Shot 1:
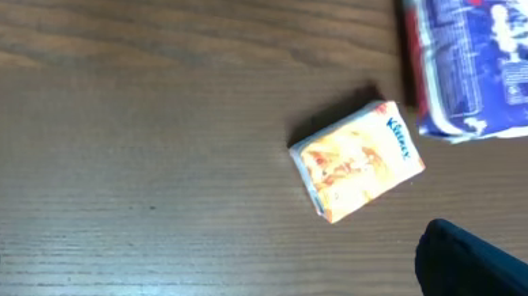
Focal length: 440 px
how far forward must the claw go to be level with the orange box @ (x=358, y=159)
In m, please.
About 0.164 m.
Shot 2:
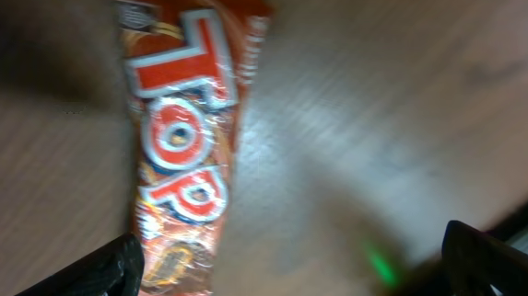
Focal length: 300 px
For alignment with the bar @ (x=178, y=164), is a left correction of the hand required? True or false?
True.
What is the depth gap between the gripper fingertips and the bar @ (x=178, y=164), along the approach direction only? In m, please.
About 0.031 m.
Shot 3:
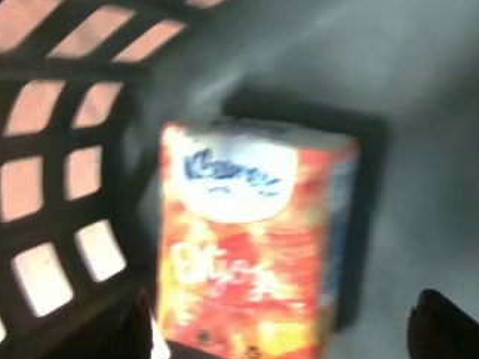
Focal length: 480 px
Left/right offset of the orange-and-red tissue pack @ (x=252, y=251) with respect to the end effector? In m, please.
Left 0.006 m.
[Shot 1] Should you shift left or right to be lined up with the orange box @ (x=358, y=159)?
Right.
